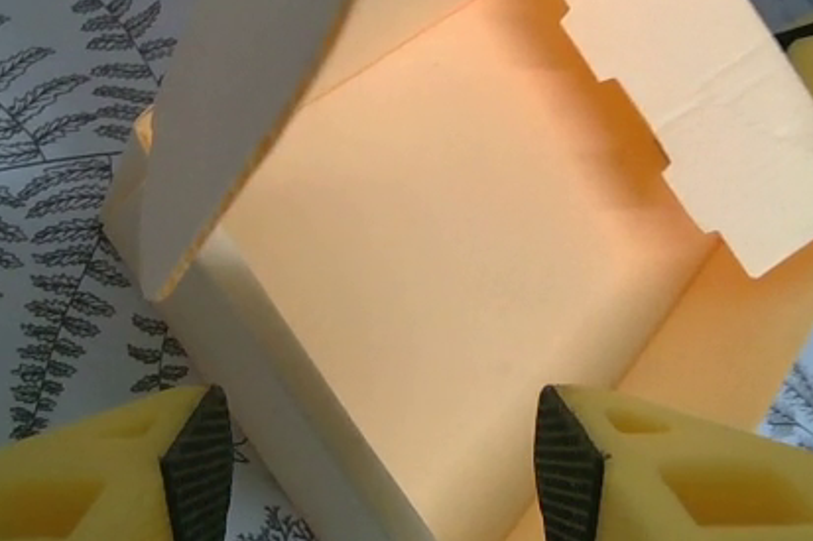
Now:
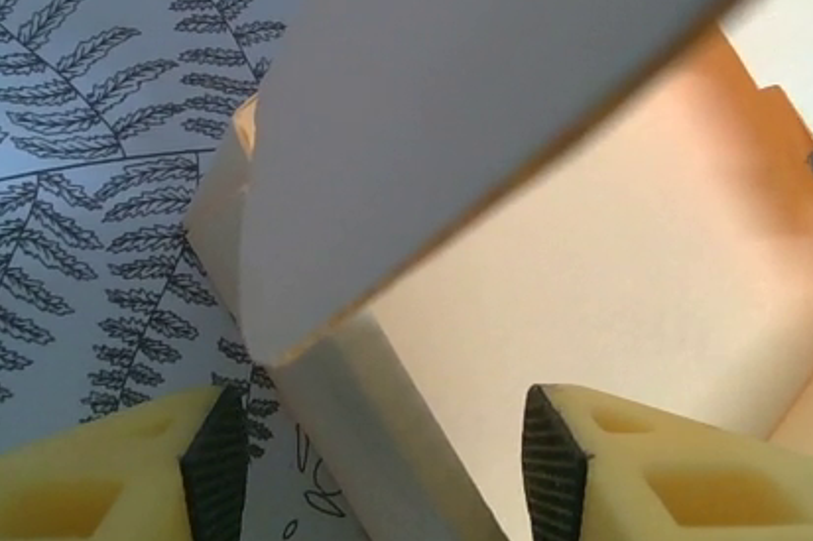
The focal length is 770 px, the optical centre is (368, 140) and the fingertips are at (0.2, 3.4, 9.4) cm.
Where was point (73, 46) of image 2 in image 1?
out of view
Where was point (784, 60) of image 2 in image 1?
[617, 55]
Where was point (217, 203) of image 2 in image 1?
[125, 198]
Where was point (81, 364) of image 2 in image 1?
[11, 341]
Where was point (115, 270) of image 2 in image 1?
[38, 259]
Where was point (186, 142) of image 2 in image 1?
[98, 146]
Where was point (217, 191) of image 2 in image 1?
[124, 188]
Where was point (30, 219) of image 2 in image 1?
out of view
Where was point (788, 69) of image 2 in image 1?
[621, 64]
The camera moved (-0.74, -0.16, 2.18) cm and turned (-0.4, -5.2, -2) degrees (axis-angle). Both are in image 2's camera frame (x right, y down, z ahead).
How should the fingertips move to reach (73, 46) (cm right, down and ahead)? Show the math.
Match in image 1: out of view, so can't triangulate
Depth by eye ≈ 12.3 cm
Right of the camera = (x - centre x) · depth / focal length = (73 - 368) · 12.3 / 770 = -4.7 cm
Down from the camera = (y - centre y) · depth / focal length = (46 - 140) · 12.3 / 770 = -1.5 cm
Offset = (right, down, depth) - fingertips = (-4.7, -1.5, 12.3) - (0.2, 3.4, 9.4) = (-4.9, -4.9, 2.9) cm
Between the fingers? no
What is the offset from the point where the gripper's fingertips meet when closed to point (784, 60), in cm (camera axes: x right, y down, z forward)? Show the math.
Match in image 1: (617, 55)
Lens distortion: small
Without the rotation = (617, 55) rotated by (0.4, 5.2, 2) degrees = (700, 57)
Parallax in x = 700 - 784 = -84 px
Pixels from centre = 700 - 368 = 332 px
Depth = (focal length · move right - pixels from centre · move ahead) / parallax = (770 · (-0.74) - 332 · 2.18) / (-84) = (-569.8 - 723.76) / (-84) = -1293.56 / (-84) = 15.4 cm
Right of the camera = (x - centre x) · depth / focal length = (784 - 368) · 15.4 / 770 = 8.3 cm
Down from the camera = (y - centre y) · depth / focal length = (60 - 140) · 15.4 / 770 = -1.6 cm
Offset = (right, down, depth) - fingertips = (8.3, -1.6, 15.4) - (0.2, 3.4, 9.4) = (8.1, -5.0, 6.0) cm
Between the fingers? no
